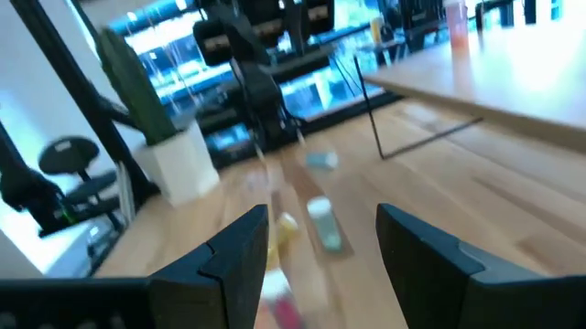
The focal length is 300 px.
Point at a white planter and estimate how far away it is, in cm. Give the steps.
Location: (174, 161)
Opposite edges: (166, 141), (194, 197)
Apparent span = sqrt((194 - 166)**2 + (197 - 141)**2) = 63 px
Real span ~ 13.1 cm
Depth = focal length * real span / apparent span = 300 * 13.1 / 63 = 62.4 cm
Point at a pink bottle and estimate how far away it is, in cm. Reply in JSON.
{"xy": [456, 27], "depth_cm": 39.7}
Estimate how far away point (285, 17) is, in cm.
40.1
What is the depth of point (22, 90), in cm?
241.7
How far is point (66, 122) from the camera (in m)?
2.577
